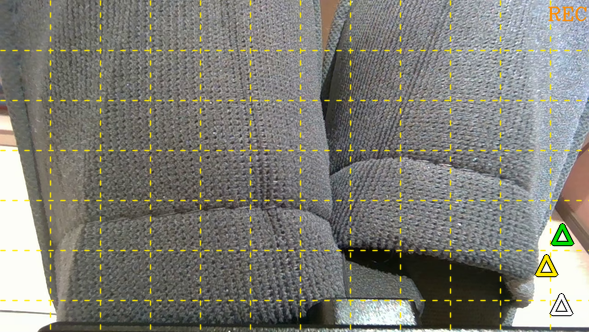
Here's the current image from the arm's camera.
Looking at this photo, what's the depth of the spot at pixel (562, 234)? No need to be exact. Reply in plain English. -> About 942mm from the camera.
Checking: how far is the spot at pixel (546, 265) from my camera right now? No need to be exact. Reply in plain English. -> Somewhere near 855mm.
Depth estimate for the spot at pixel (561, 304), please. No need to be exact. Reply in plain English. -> 776mm.
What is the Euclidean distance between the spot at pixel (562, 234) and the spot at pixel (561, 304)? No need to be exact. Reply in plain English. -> About 267mm apart.
